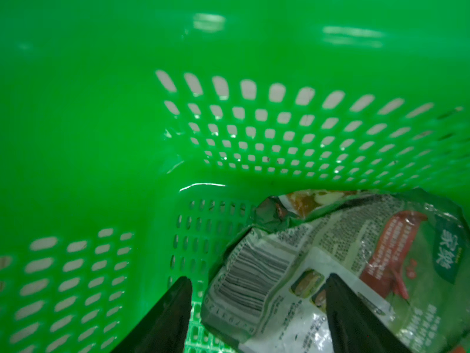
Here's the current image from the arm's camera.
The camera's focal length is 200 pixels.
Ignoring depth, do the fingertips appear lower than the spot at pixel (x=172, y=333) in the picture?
No.
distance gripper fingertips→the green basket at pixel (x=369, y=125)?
8.0 centimetres.
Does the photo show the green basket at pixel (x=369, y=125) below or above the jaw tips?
Above.
